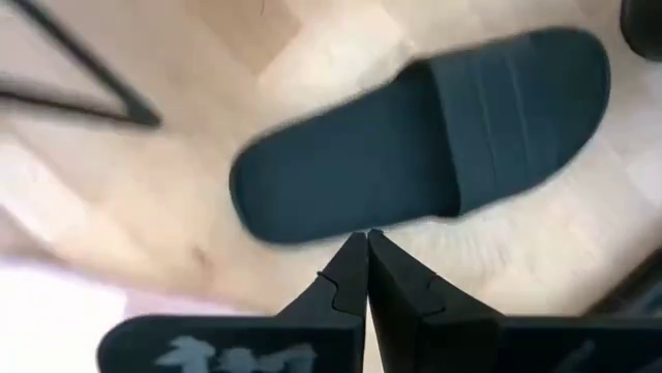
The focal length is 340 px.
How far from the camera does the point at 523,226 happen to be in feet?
0.771

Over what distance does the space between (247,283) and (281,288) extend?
0.024m

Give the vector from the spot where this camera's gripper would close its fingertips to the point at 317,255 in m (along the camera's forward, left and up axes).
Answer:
(0.124, 0.021, -0.027)

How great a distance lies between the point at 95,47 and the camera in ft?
0.703

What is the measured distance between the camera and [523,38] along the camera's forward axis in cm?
20.7

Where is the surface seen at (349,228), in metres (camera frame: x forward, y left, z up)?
(0.223, -0.011, -0.026)

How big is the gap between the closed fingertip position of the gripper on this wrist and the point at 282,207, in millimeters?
119

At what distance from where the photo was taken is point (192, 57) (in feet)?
0.711

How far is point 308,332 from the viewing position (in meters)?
0.034

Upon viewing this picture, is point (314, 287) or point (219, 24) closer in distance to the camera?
point (314, 287)

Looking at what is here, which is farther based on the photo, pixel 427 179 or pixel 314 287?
pixel 427 179

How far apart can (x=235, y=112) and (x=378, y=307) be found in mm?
175

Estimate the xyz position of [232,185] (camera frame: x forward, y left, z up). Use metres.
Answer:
(0.221, 0.066, 0.002)

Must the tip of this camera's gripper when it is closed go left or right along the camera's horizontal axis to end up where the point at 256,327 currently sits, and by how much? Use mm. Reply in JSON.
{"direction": "left", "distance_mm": 18}

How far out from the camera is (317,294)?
6.4cm

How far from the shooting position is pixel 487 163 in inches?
8.29

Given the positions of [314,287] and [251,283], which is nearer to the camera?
[314,287]

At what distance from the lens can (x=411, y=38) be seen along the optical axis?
0.219m

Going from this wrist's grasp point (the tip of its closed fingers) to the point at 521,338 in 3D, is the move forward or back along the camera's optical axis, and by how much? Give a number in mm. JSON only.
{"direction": "back", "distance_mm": 75}

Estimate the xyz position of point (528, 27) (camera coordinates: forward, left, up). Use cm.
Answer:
(22.0, -13.0, 10.7)

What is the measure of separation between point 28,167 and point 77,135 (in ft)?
0.130

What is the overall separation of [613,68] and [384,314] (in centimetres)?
25.4

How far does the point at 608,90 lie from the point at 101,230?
0.349 m

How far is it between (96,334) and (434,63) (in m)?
0.280

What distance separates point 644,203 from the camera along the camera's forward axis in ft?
0.771
